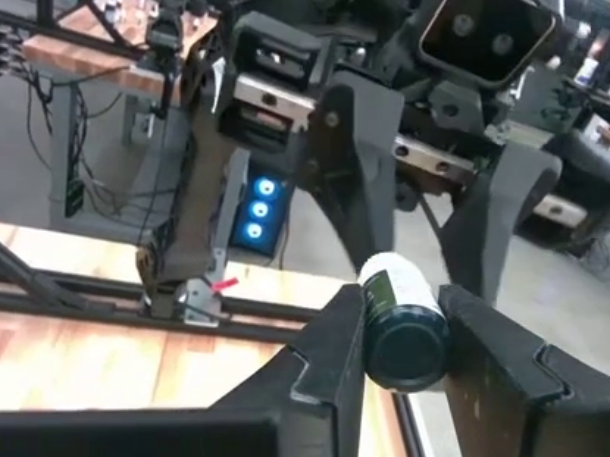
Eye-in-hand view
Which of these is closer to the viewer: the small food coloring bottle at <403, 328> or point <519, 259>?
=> the small food coloring bottle at <403, 328>
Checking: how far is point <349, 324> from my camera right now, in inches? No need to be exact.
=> 3 in
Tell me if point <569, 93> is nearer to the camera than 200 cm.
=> no
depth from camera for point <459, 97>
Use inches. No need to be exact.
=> 8 in
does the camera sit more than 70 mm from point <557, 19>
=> yes
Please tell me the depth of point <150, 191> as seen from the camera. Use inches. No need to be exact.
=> 87 in
